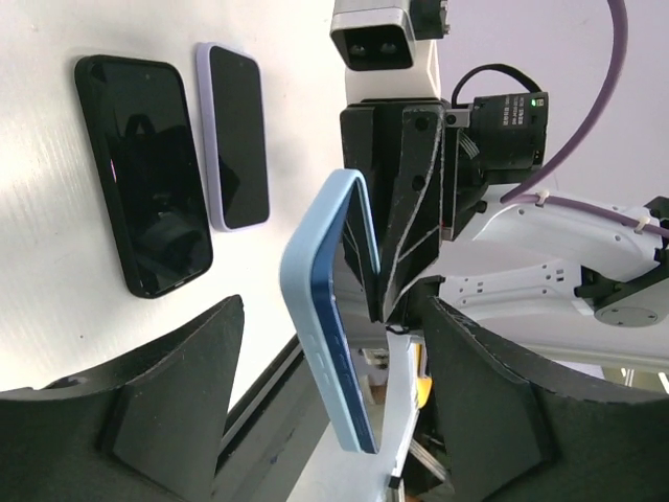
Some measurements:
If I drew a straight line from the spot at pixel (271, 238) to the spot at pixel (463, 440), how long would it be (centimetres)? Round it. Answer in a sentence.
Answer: Taking depth into account, the spot at pixel (271, 238) and the spot at pixel (463, 440) are 34 centimetres apart.
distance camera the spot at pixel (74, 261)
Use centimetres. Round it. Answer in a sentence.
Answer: From the lens, the spot at pixel (74, 261) is about 23 centimetres away.
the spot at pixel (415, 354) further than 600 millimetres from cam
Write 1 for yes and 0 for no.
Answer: 1
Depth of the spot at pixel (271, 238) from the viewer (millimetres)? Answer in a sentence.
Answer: The camera is separated from the spot at pixel (271, 238) by 422 millimetres.
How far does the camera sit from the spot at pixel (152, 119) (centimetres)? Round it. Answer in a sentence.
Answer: The camera is separated from the spot at pixel (152, 119) by 26 centimetres.
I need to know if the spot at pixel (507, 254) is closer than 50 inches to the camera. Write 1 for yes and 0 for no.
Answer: 1
